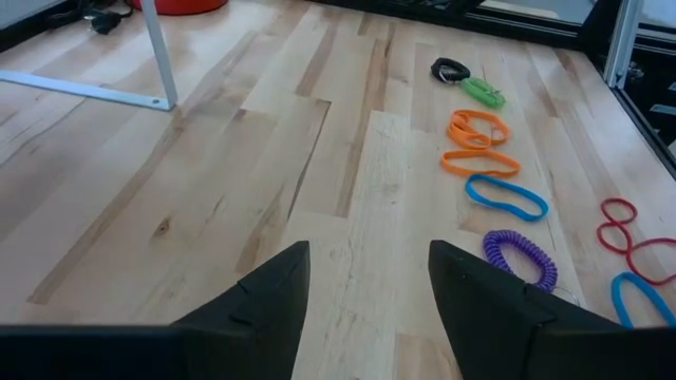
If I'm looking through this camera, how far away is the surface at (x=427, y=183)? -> 304 millimeters
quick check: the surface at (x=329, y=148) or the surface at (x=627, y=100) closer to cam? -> the surface at (x=329, y=148)
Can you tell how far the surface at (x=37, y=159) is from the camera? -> 273 millimeters
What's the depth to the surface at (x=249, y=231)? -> 249 millimeters
